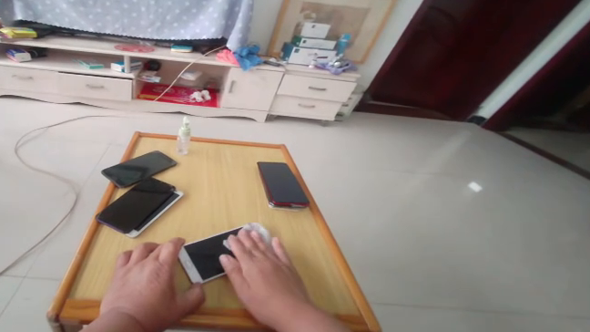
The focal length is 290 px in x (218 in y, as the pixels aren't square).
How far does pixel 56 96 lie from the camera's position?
1.438 metres

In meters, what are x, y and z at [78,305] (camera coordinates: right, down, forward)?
(-0.278, 0.244, 0.362)

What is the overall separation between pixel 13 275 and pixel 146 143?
2.188 feet

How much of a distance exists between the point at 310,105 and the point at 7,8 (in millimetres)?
2065

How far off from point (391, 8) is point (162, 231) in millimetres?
2261

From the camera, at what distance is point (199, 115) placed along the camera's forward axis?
72.07 inches

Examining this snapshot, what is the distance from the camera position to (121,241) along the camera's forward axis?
452 mm

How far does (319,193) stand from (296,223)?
5.015ft

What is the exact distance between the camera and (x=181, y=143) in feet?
2.193

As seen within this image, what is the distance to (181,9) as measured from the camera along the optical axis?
1364 millimetres

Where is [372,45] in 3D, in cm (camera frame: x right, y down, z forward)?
(53.3, -112.5, 216.4)

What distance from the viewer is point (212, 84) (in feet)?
6.555

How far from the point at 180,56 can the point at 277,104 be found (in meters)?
0.760

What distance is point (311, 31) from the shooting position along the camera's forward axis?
171.1 centimetres

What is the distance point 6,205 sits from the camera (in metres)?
0.906

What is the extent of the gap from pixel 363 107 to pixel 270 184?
6.710ft

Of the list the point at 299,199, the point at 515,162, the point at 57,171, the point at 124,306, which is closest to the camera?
the point at 124,306

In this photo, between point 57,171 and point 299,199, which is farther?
point 57,171

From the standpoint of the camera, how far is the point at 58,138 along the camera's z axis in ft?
4.086

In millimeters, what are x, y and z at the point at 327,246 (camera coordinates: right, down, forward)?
(44, 180, 602)

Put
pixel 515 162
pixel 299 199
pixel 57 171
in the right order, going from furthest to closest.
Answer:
pixel 515 162
pixel 57 171
pixel 299 199
